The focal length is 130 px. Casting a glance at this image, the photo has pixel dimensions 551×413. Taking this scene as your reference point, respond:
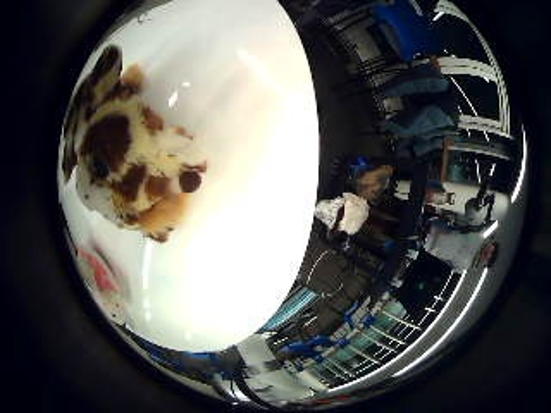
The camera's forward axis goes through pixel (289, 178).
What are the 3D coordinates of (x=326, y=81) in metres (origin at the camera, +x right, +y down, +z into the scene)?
(0.328, -0.940, 1.088)

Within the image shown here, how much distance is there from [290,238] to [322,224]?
1.12 m

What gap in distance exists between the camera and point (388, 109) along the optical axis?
66.91 inches

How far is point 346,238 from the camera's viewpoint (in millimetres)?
1098

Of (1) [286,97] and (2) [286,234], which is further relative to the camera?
(2) [286,234]

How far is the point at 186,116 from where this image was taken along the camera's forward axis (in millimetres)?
81

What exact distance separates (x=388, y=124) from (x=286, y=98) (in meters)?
1.08

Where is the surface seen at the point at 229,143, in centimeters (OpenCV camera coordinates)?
(-5.7, -2.8, 10.5)

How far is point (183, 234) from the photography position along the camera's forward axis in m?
0.09

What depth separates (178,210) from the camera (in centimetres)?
8.7

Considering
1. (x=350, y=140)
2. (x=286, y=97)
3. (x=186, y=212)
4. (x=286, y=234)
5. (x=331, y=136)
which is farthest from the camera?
(x=350, y=140)

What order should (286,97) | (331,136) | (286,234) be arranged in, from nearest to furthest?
1. (286,97)
2. (286,234)
3. (331,136)

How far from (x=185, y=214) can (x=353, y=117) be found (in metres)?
1.65

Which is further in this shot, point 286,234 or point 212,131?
point 286,234

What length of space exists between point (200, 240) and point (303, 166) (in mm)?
137

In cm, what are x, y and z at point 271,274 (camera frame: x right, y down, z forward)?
(-3.1, 13.6, 14.6)

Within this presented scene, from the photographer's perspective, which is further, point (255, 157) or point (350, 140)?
point (350, 140)

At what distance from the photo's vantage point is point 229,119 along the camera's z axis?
10.2 cm

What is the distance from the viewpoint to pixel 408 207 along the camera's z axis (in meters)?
0.59

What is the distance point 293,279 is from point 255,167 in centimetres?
18.6

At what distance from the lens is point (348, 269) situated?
73.73 inches

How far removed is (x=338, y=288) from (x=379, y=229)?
1731mm

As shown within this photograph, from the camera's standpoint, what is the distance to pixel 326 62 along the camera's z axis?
1071mm
